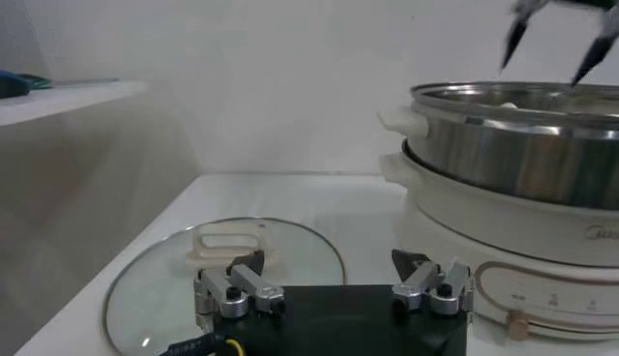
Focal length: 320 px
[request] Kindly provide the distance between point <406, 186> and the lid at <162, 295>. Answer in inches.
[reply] 12.2 inches
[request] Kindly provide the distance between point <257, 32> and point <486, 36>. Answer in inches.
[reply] 17.6 inches
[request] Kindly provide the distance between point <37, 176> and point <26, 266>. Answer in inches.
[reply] 11.2 inches
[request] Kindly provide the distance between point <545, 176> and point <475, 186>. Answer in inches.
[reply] 2.1 inches
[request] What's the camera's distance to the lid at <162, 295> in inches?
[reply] 14.5 inches
